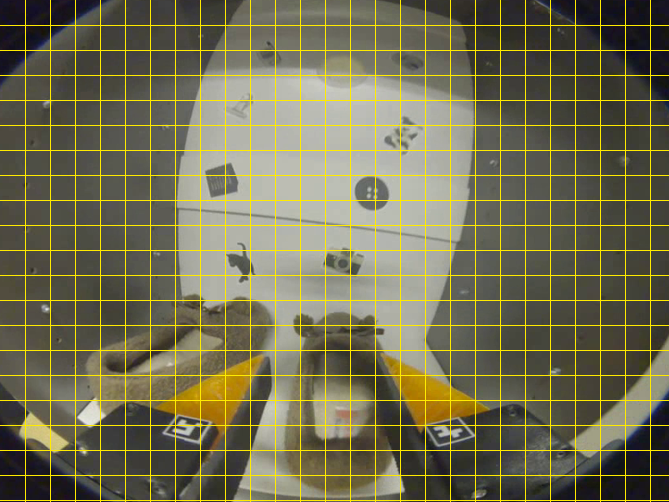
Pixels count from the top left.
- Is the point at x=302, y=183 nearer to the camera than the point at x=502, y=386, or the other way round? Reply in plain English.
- In the comparison between the point at x=502, y=386 and the point at x=302, y=183, the closer to the camera is the point at x=502, y=386.
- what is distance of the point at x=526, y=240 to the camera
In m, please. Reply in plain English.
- The depth of the point at x=526, y=240 is 0.177 metres.
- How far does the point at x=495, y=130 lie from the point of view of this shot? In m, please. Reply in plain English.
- The distance from the camera to the point at x=495, y=130 is 0.219 metres.
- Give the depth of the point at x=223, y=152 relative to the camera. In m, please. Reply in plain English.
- Relative to the camera, the point at x=223, y=152 sits at a depth of 0.272 metres.
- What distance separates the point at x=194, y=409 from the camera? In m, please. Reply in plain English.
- The camera is separated from the point at x=194, y=409 by 0.078 metres.
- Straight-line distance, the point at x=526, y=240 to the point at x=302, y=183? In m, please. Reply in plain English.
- The distance separating the point at x=526, y=240 and the point at x=302, y=183 is roughly 0.232 metres.
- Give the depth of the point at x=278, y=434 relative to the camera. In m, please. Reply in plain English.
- In camera coordinates, the point at x=278, y=434 has a depth of 0.166 metres.
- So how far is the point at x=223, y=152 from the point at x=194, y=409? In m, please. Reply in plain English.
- Going straight from the point at x=223, y=152 to the point at x=194, y=409 covers 0.293 metres.
